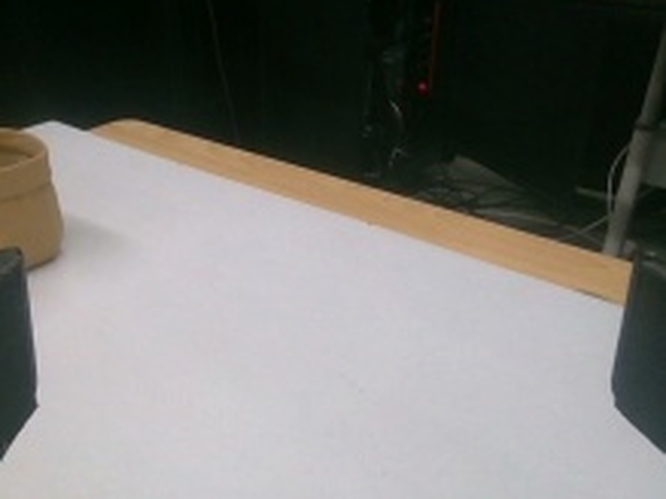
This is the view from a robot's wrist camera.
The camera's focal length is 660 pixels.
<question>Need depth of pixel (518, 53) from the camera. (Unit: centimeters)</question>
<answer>The camera is separated from pixel (518, 53) by 191.0 cm.</answer>
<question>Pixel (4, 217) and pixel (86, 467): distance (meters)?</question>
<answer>The distance separating pixel (4, 217) and pixel (86, 467) is roughly 0.183 m.</answer>
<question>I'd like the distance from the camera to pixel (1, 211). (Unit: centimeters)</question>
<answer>Pixel (1, 211) sits 38.6 cm from the camera.</answer>
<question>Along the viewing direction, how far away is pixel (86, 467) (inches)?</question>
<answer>Along the camera's viewing axis, pixel (86, 467) is 11.2 in out.</answer>
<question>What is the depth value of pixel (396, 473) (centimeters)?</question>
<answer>From where the picture was taken, pixel (396, 473) is about 29.6 cm away.</answer>
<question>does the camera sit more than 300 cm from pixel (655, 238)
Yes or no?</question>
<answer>no</answer>
